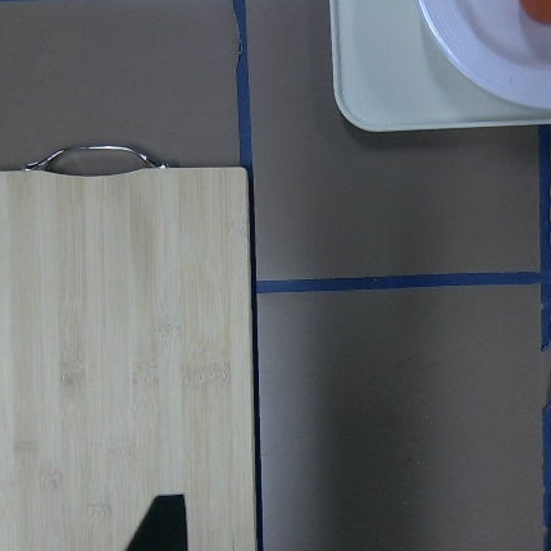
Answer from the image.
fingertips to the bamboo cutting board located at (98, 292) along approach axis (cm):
31.3
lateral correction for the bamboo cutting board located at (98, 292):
left
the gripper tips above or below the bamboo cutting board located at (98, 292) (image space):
below
